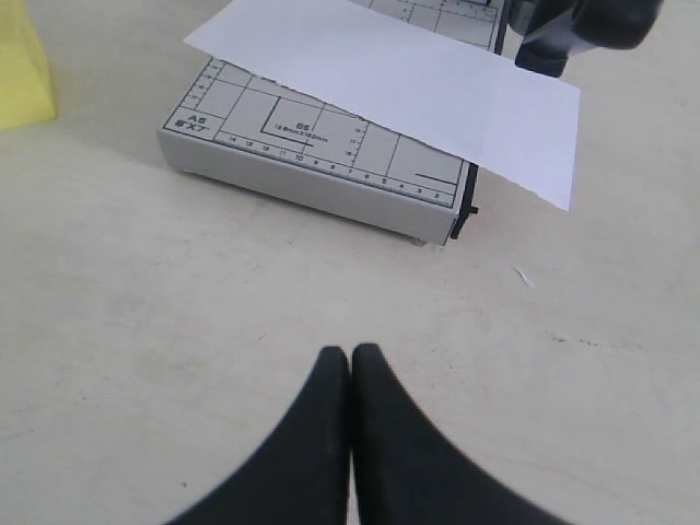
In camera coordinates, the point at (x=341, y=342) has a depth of 29cm.
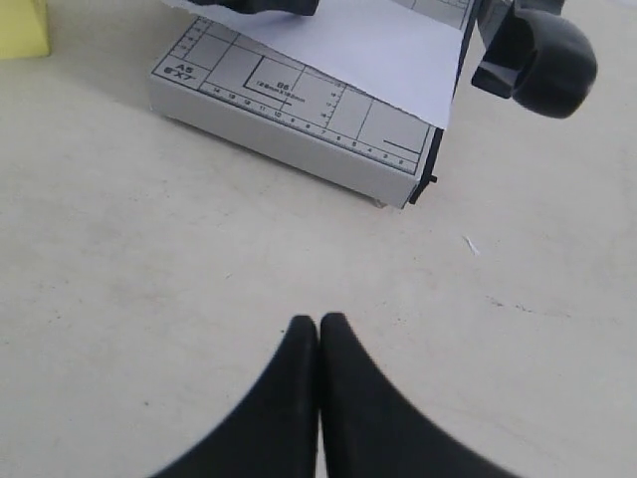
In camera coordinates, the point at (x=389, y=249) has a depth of 31cm.
